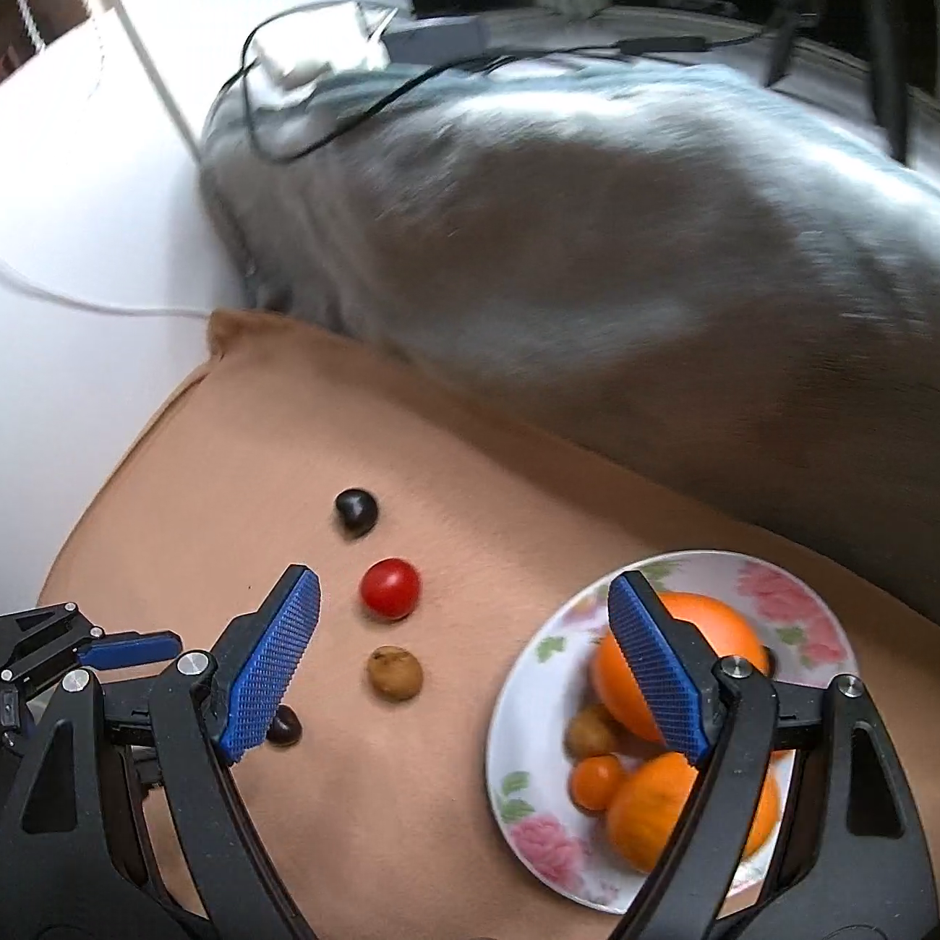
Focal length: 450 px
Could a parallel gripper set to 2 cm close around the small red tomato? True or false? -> False
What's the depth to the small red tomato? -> I'd estimate 22.3 cm.
